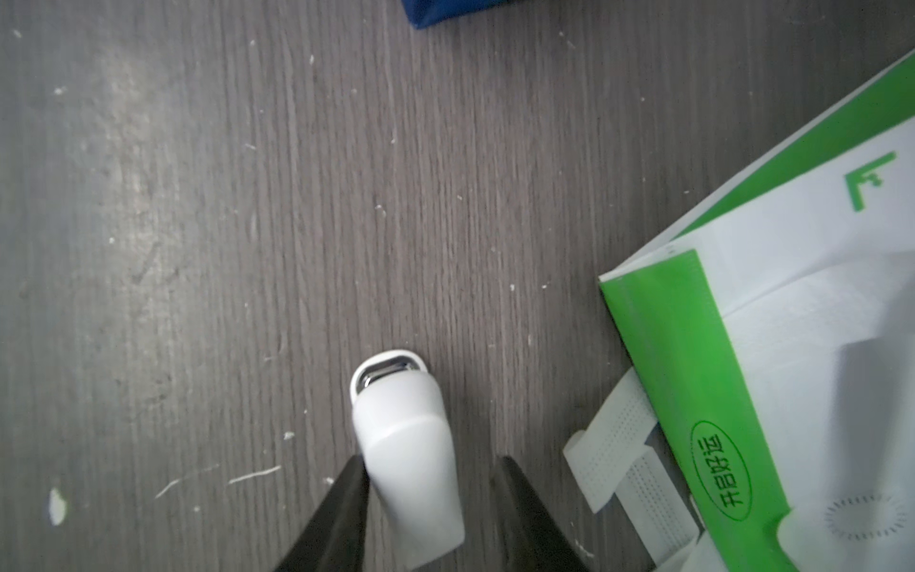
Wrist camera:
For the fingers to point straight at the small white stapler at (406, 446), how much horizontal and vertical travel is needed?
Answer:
left by 0.9 cm; up by 2.0 cm
